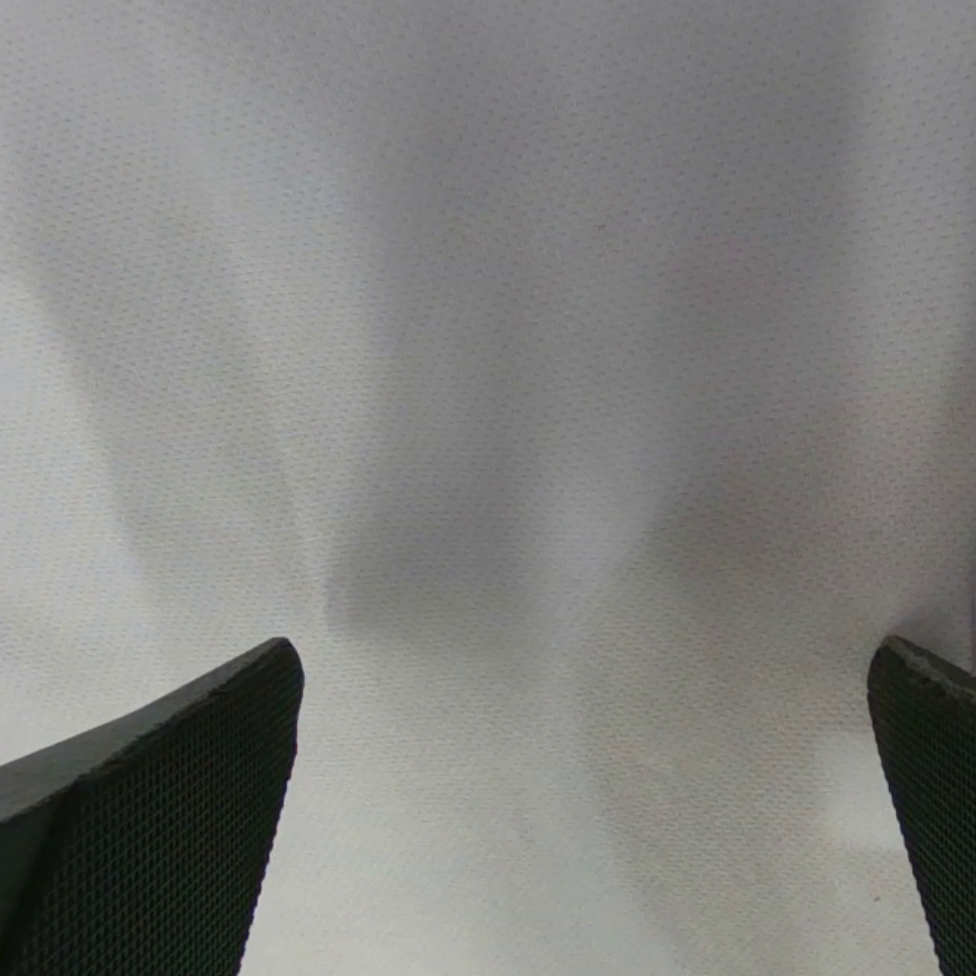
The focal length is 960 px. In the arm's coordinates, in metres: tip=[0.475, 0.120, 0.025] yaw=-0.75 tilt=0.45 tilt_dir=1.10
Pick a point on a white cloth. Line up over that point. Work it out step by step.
White cloth: at (484, 342)
Going straight down, the gripper lands at: (596, 615)
Gap right in the picture ≈ -0.016 m
Gap up in the picture ≈ 0.045 m
Picture right, in the arm's axes = (cos(yaw), sin(yaw)) = (cos(-0.75), sin(-0.75)) = (0.732, -0.682)
Picture up, in the arm's axes = (-sin(yaw), cos(yaw)) = (0.682, 0.732)
Move = gap right × picture right + gap up × picture up = -0.016 × (0.732, -0.682) + 0.045 × (0.682, 0.732) = (0.019, 0.044) m
Goal = tip + move = (0.475, 0.120) + (0.019, 0.044) = (0.494, 0.164) m
Length of the move = √(0.019² + 0.044²) = 0.048 m
Lined up before the move (within 0.02 m)? 0.048 ≥ 0.02, so no
